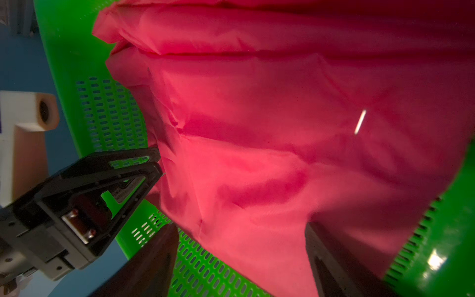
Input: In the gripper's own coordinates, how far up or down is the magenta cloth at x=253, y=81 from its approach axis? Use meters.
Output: 0.077 up
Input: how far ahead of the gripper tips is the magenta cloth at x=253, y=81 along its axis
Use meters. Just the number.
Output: 0.023
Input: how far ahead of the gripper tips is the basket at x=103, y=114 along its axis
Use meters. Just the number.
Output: 0.131
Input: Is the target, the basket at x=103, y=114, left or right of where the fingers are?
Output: left
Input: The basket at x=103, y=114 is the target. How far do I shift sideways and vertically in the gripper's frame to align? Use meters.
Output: 0.164 left, 0.027 up
